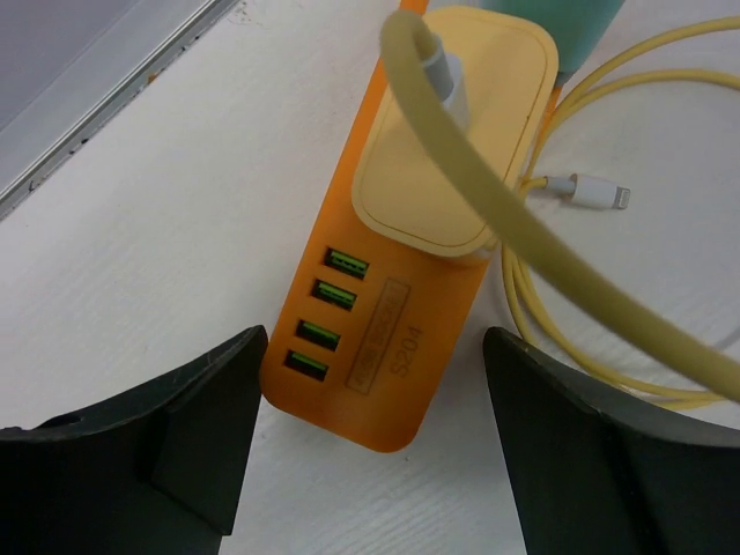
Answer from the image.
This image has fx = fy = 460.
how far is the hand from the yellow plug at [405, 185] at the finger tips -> About 7.5 cm from the yellow plug at [405, 185].
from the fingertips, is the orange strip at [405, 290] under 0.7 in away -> nope
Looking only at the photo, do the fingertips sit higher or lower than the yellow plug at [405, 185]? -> The fingertips are lower in the photo.
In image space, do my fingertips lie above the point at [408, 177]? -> Nope.
